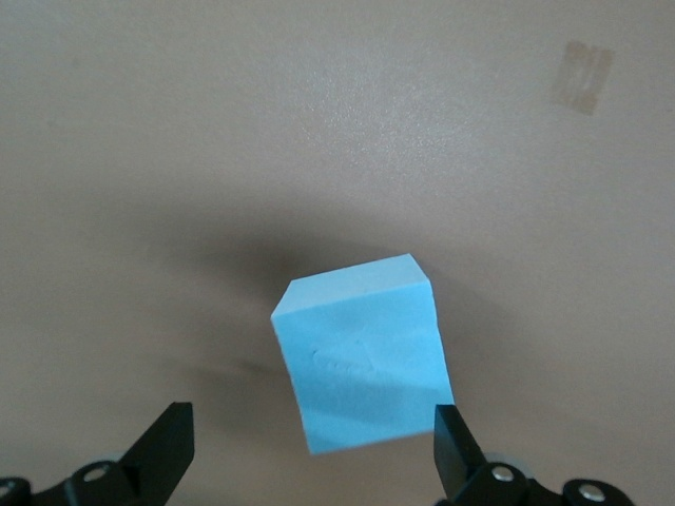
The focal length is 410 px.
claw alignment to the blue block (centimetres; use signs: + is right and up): [1.6, 3.8]
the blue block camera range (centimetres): 15.1
